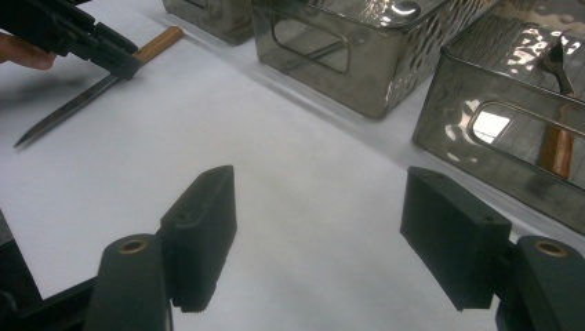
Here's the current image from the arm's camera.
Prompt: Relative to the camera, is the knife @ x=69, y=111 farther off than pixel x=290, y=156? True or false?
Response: True

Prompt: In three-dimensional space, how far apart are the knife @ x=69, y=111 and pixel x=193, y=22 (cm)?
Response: 17.6

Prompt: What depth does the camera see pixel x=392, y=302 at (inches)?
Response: 6.3

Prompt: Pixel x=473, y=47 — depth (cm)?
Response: 22.2

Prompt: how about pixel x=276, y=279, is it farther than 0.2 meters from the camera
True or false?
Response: False

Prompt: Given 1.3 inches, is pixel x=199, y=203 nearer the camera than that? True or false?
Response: False

